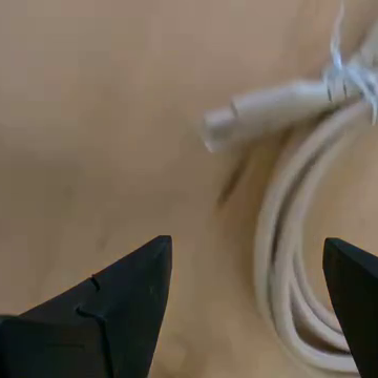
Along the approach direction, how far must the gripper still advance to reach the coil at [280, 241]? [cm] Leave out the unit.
1.8
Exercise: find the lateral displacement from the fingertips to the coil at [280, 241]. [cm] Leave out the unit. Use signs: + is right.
1.5
